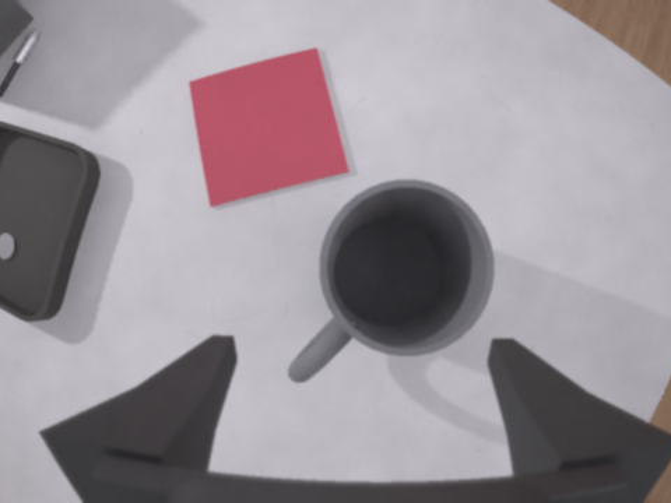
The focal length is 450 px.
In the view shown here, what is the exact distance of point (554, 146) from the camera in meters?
0.26

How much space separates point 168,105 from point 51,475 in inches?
10.74

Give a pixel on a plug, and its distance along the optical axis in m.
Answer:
[20,59], 0.267 m

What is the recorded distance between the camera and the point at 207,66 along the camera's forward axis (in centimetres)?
27.1

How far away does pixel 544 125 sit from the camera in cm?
26.3

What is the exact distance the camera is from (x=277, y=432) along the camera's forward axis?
0.835 ft

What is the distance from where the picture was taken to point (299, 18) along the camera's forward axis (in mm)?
271

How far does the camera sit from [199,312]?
260 millimetres

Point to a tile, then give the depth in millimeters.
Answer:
(266, 127), 264 millimeters

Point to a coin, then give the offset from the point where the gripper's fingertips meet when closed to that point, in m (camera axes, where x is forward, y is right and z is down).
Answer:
(6, 246), offset (0.144, -0.238, -0.030)

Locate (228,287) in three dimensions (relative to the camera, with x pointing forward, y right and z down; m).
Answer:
(0.261, -0.063, 0.021)

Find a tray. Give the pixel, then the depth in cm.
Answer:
(27,210), 26.4 cm

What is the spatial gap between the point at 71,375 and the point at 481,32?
35.5 centimetres

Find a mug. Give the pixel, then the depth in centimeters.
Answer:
(400, 274), 25.5 centimeters

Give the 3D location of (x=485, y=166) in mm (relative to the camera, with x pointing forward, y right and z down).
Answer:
(262, 91, -51)

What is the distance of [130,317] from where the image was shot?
0.856 ft

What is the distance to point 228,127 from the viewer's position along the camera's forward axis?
26.4 centimetres

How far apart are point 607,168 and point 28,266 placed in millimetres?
395

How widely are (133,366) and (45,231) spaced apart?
0.11 meters
